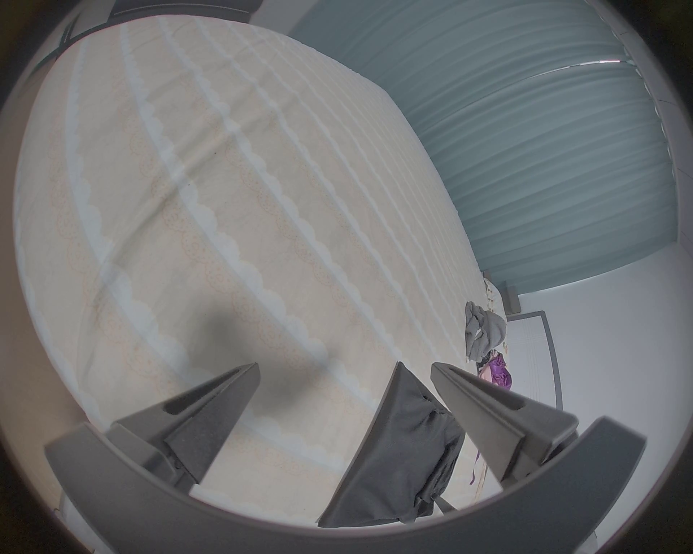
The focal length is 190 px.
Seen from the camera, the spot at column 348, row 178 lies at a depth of 25.7 centimeters.
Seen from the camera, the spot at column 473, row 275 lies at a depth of 86.9 centimeters.
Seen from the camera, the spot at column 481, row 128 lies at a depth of 89.9 centimeters.
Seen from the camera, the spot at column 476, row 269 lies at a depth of 103.1 centimeters.
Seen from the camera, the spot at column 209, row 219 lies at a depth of 11.8 centimeters.
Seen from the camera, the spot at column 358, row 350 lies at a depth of 19.4 centimeters.
